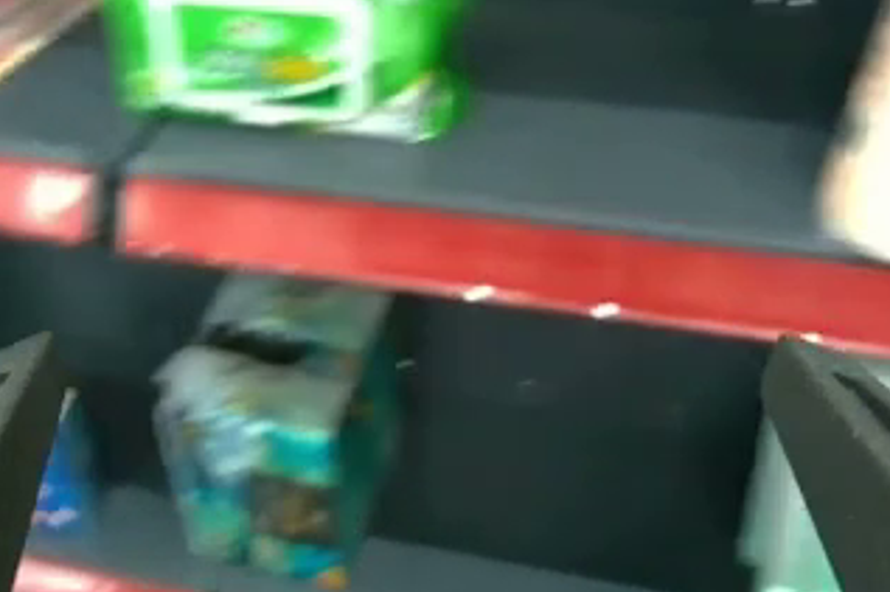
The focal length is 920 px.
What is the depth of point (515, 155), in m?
0.496
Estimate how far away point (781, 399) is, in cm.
12.1
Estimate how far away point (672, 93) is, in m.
0.553
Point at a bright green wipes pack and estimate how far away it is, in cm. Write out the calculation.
Pixel: (279, 9)
Endpoints: (105, 7), (447, 33)
Size in pixels = sqrt((447 - 105)^2 + (33 - 7)^2) = 343 px
Actual size: about 18.3 cm
Distance = focal length * actual size / size in pixels = 920 * 18.3 / 343 = 49.1 cm
